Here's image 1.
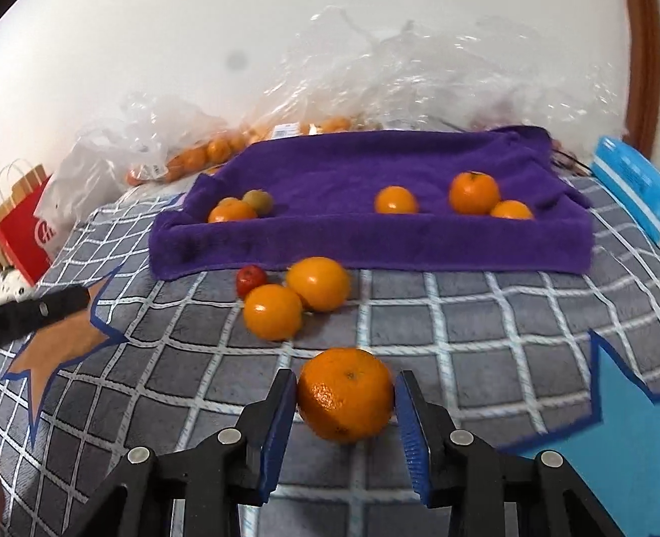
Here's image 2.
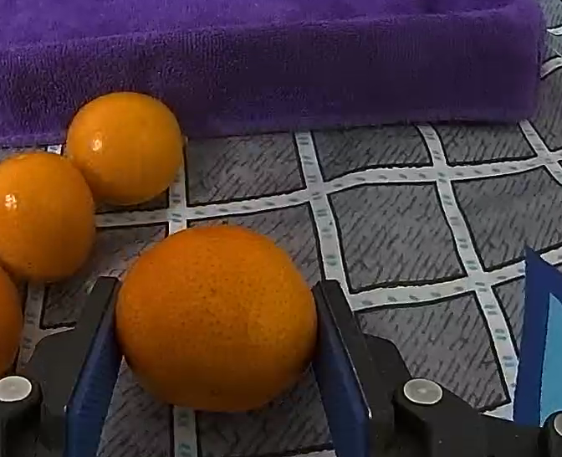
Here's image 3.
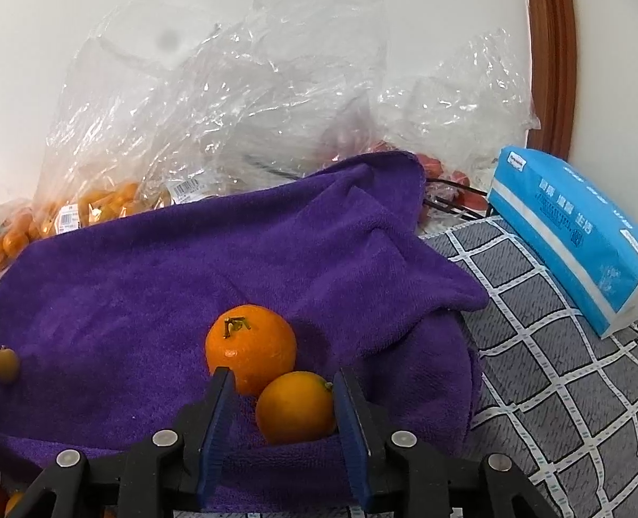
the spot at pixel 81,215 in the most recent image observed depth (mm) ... 276
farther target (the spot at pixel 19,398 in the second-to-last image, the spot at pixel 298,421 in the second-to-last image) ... spot at pixel 298,421 in the second-to-last image
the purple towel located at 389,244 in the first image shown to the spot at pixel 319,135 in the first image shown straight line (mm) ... 225
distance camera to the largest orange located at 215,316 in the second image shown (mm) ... 95
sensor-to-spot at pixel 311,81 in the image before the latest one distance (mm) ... 153
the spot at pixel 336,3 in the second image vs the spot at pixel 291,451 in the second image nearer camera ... spot at pixel 291,451 in the second image
